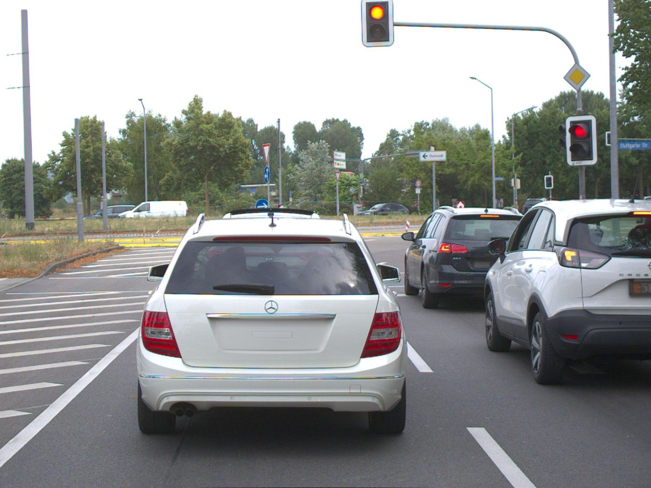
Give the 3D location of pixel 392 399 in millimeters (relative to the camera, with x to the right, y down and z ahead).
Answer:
(397, 920, 8319)

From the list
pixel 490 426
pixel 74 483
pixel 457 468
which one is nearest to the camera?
pixel 74 483

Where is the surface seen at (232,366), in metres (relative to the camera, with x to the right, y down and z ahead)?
(-0.55, 0.73, 8.30)

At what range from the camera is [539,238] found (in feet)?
45.3

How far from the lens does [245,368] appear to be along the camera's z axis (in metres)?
8.27

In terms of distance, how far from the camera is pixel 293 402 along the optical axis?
8233 millimetres

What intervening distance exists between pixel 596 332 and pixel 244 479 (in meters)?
4.40

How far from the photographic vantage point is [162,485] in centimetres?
792

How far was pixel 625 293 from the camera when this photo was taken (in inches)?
448

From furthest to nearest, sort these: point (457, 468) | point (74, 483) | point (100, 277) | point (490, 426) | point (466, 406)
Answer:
point (100, 277) > point (466, 406) > point (490, 426) > point (457, 468) > point (74, 483)

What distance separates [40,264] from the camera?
27780 millimetres

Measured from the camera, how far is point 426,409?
10.5 meters

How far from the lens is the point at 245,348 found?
8.28 metres

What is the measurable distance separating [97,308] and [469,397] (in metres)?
9.84

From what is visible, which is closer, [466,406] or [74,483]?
[74,483]

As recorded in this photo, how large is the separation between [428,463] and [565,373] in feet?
11.7

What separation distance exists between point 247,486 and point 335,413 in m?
0.88

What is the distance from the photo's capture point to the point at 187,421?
27.6 ft

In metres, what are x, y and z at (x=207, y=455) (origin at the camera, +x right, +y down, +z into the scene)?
(-0.73, 1.30, 8.61)

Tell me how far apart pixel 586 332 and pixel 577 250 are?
0.76 meters

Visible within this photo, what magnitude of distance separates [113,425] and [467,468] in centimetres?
273

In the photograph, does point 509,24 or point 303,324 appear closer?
point 303,324
